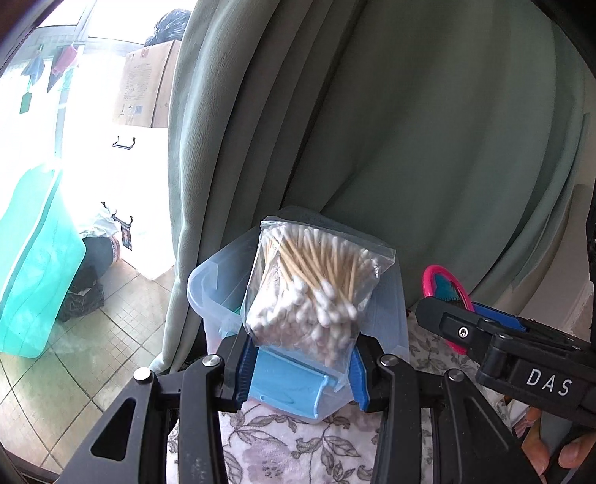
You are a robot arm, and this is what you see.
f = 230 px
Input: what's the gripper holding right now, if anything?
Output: it's holding a clear plastic bag full of cotton swabs.
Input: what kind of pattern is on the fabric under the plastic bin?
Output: it has a pattern of flowers and leaves on a pale background.
Input: Would point [154, 387] be farther from the viewpoint than the grey-green curtain located at [374, 129]?
Output: no
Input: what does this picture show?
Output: a black gripper holds a clear bag of cotton swabs over a plastic bin on floral fabric, with a long curtain behind and a bright tiled area off to the left.
